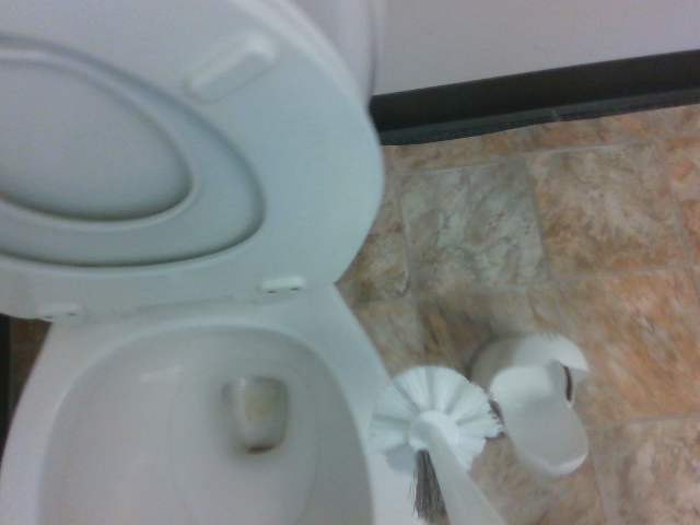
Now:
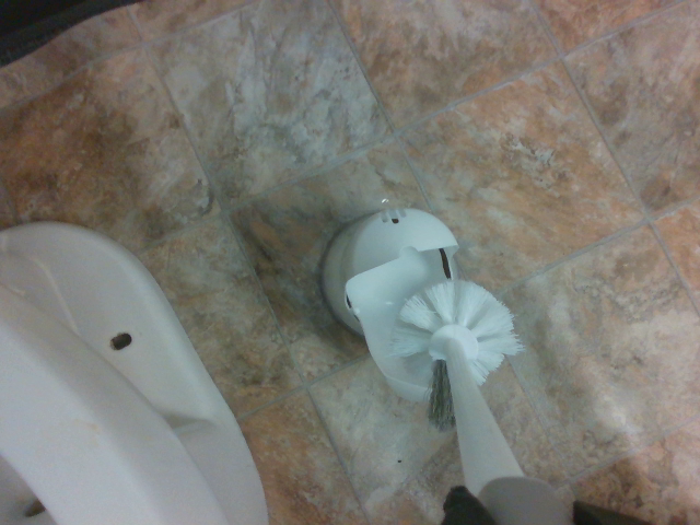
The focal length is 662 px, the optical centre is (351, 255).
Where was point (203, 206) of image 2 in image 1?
[401, 290]
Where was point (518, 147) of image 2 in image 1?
[642, 320]
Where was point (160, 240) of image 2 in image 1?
[363, 304]
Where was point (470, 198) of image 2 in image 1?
[597, 348]
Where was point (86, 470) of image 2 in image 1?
[376, 409]
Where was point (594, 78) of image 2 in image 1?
out of view
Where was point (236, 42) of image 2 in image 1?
[455, 188]
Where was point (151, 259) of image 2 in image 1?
[353, 316]
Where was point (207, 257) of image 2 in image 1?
[392, 327]
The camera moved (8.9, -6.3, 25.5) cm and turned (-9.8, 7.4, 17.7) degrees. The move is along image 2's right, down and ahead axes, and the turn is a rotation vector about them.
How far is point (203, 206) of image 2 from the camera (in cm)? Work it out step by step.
Same point in image 1: (401, 290)
Lens distortion: small
Corrected for the turn = (401, 290) rotated by (9.8, -7.4, -17.7) degrees = (307, 174)
Parallax in x = 307 - 203 = 104 px
Pixels from centre = 307 - 351 = -44 px
Depth = (focal length * move right - pixels from centre * move ahead) / parallax = (662 * 8.9 - (-44) * 25.5) / 104 = (5891.8 - (-1122)) / 104 = 7013.8 / 104 = 67.4 cm
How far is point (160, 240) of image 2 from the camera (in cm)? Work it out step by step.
Same point in image 1: (363, 304)
Lens distortion: small
Corrected for the turn = (363, 304) rotated by (9.8, -7.4, -17.7) degrees = (275, 199)
Parallax in x = 275 - 160 = 115 px
Pixels from centre = 275 - 351 = -76 px
Depth = (focal length * move right - pixels from centre * move ahead) / parallax = (662 * 8.9 - (-76) * 25.5) / 115 = (5891.8 - (-1938)) / 115 = 7829.8 / 115 = 68.1 cm
